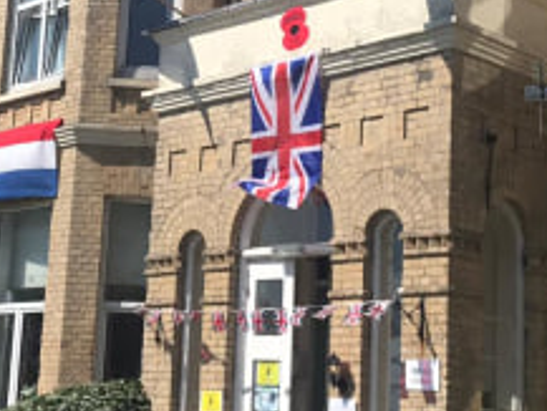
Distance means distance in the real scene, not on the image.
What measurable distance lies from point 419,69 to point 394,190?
3.50 feet

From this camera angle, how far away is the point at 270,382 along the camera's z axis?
35.9ft

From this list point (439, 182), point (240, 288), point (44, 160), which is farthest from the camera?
point (44, 160)

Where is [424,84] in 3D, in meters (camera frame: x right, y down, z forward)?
(1.29, -1.04, 9.91)

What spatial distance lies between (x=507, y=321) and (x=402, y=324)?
1272 millimetres

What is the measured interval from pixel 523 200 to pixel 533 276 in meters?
0.68

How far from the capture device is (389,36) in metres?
10.3

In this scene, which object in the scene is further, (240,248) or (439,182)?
(240,248)

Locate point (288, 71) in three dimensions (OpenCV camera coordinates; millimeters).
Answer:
(140, -1280, 11022)

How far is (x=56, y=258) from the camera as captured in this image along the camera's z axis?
1422 centimetres

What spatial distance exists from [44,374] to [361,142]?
573 centimetres

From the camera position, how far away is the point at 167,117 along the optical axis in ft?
40.7

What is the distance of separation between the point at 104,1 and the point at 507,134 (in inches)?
253

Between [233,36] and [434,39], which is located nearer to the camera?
[434,39]

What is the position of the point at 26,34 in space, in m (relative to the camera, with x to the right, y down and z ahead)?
(-3.47, -2.41, 15.97)

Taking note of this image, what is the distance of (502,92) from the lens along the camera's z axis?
34.0ft

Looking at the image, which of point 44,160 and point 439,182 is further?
point 44,160

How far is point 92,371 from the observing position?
13.9 m

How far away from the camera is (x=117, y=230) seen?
47.2 feet

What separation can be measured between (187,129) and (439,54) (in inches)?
128

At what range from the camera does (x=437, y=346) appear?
30.9 ft

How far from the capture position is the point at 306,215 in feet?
37.8

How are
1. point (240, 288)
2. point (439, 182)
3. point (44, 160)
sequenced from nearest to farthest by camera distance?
point (439, 182), point (240, 288), point (44, 160)
